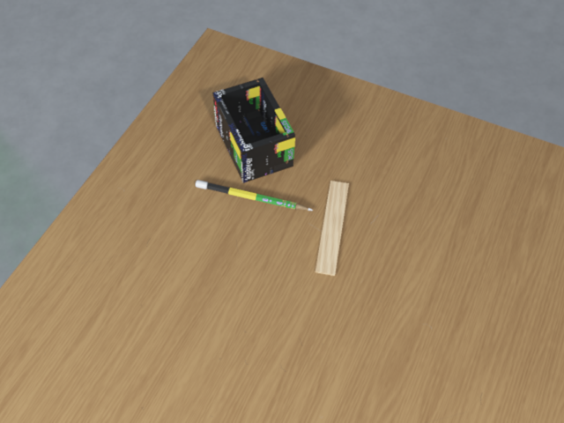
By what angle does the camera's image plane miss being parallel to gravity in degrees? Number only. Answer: 58
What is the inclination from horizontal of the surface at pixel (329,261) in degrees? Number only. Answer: 0
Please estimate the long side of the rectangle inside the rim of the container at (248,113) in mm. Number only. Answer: 85
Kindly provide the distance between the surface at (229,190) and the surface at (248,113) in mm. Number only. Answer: 122
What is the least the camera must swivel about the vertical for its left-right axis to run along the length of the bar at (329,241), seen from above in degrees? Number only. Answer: 80
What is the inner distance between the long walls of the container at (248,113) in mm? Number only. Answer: 52
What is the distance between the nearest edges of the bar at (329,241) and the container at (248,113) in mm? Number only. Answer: 51
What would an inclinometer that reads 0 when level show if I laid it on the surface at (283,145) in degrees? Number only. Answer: 90
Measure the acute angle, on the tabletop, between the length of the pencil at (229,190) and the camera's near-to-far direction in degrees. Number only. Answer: 78
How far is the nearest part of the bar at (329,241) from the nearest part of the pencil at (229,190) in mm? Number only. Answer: 15
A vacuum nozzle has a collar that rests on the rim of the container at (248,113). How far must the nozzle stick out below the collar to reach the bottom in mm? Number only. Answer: 55
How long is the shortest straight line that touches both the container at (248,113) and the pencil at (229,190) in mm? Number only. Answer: 14
